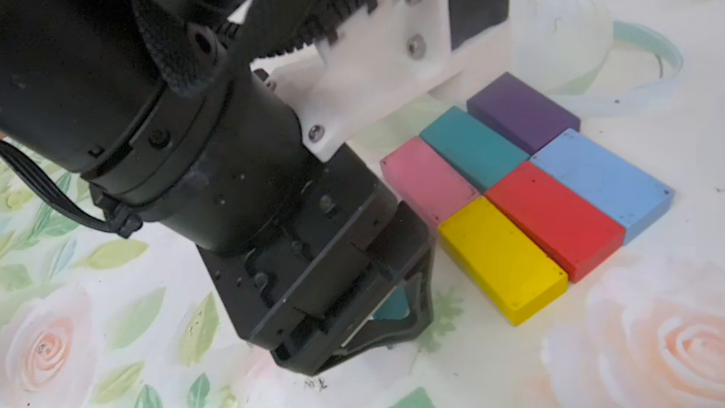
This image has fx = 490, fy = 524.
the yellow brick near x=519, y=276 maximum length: 6 centimetres
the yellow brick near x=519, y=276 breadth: 3 centimetres
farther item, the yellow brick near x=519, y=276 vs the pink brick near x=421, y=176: The pink brick
